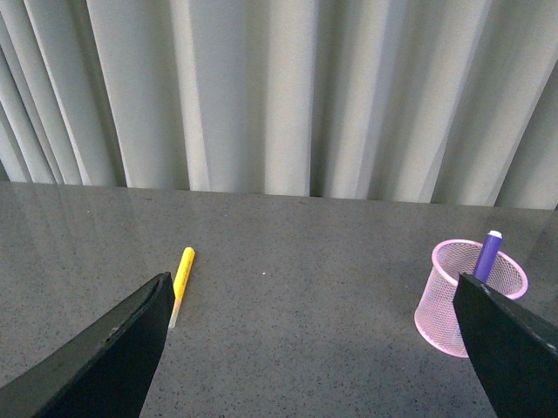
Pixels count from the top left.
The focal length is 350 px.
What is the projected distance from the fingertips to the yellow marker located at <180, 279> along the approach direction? 0.27 m
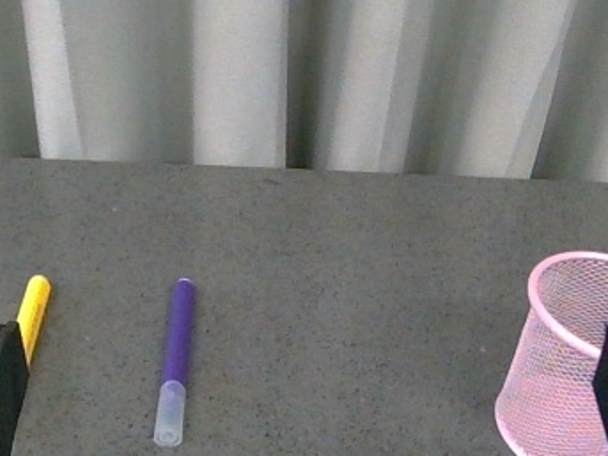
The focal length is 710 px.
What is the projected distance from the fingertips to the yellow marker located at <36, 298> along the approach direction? 0.30 m
